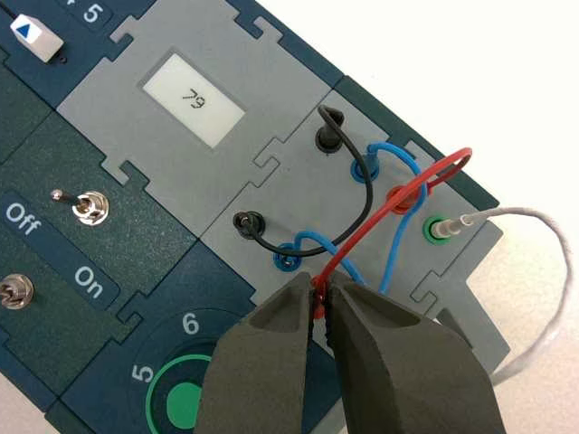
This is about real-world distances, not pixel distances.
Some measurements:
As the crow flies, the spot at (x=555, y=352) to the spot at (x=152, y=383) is 18.7cm.
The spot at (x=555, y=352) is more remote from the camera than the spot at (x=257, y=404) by 11.4cm.
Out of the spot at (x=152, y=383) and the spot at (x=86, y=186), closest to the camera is the spot at (x=152, y=383).
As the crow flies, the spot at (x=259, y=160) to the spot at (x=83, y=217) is 8.7cm.
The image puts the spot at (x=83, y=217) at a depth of 18.2cm.
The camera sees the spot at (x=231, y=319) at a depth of 18.1cm.
